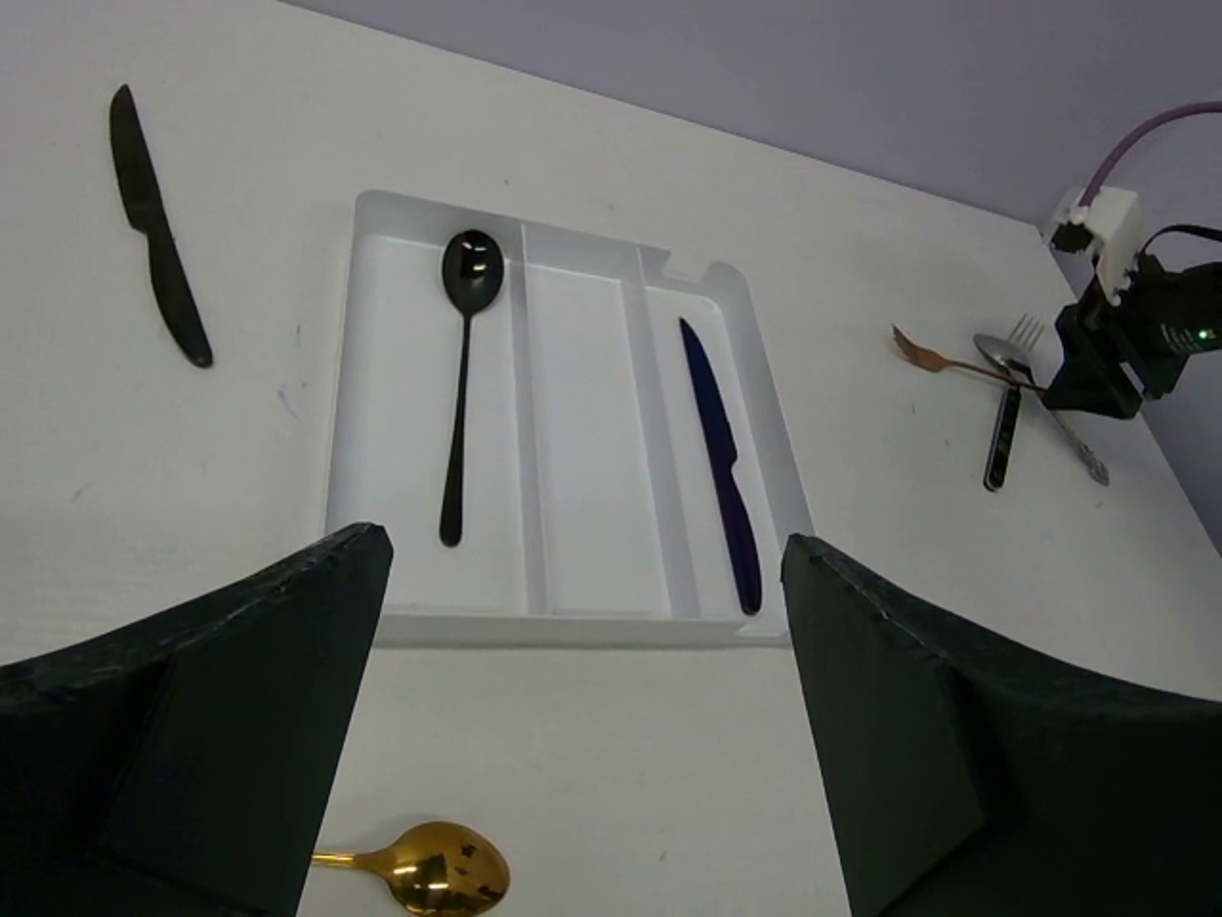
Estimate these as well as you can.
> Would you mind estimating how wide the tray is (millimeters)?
266 millimeters
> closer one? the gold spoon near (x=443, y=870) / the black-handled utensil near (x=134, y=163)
the gold spoon
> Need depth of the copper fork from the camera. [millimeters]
610 millimeters
